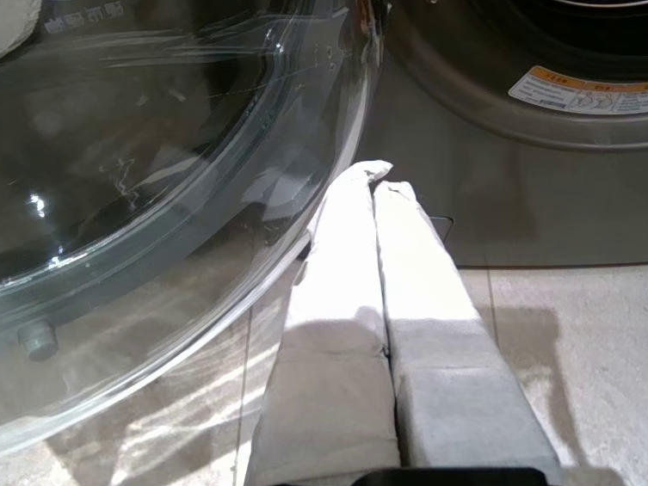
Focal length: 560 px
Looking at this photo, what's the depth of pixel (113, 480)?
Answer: 67.2 centimeters
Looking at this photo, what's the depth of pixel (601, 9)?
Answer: 55.1 centimeters
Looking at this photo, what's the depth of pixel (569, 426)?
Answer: 71.6 centimeters
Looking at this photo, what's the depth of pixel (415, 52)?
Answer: 47.4 centimeters
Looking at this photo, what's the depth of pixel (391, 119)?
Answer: 53.1 centimeters
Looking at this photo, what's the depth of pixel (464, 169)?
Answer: 59.5 centimeters
